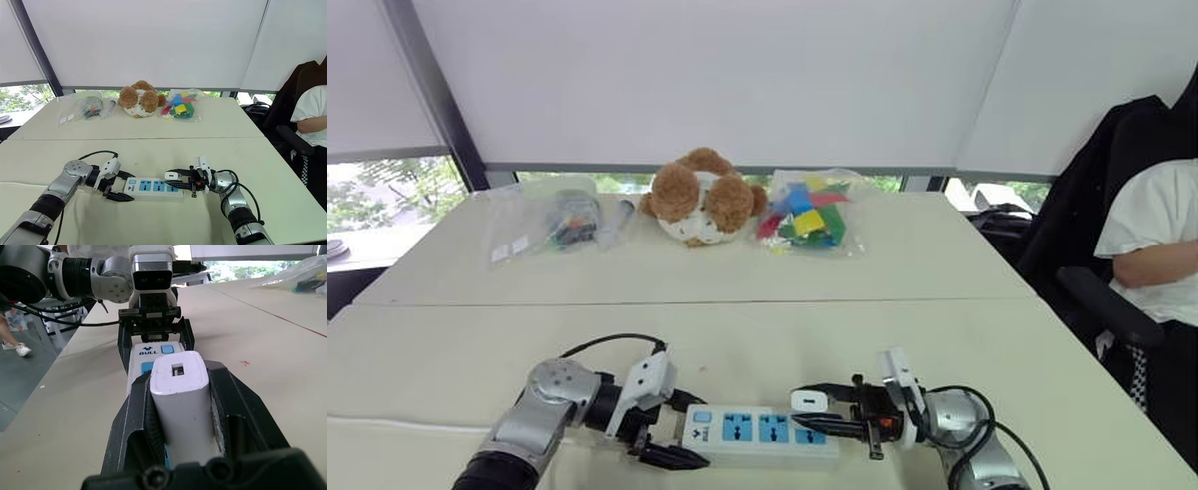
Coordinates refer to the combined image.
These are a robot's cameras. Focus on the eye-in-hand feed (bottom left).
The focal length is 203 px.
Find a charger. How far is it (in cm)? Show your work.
Location: (181, 398)
Edge pixels: (158, 412), (210, 405)
Size in pixels = √((210 - 158)² + (412 - 405)²) = 52 px
Physical size ≈ 2.0 cm
Depth = focal length × physical size / size in pixels = 203 × 2.0 / 52 = 7.8 cm
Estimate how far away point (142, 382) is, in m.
0.085
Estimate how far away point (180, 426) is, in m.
0.077
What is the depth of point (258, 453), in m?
0.057
